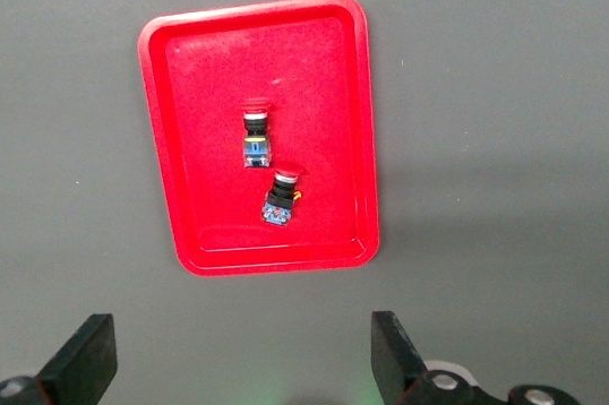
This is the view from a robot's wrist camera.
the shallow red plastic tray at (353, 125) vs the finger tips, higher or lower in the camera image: higher
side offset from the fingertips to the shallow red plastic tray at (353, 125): 108mm right
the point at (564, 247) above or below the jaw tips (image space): above
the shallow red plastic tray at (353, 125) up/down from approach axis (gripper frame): 91mm up
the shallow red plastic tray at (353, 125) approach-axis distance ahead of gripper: 381mm
